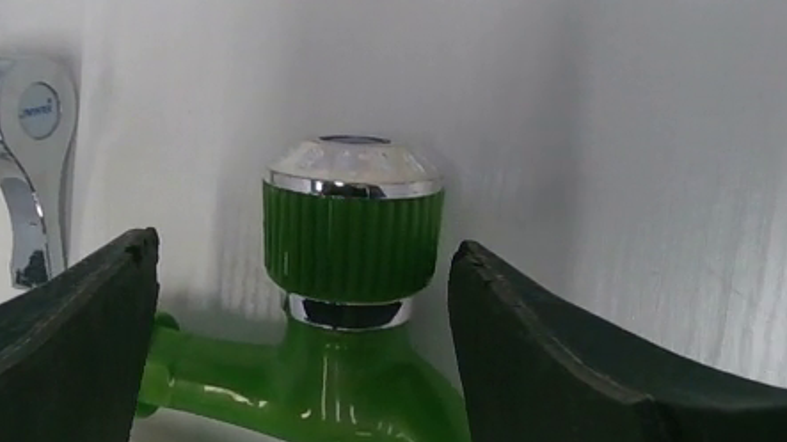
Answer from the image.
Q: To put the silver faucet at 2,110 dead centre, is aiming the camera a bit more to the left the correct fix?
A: yes
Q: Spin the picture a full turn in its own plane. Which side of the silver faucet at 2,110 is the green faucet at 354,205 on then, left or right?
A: right
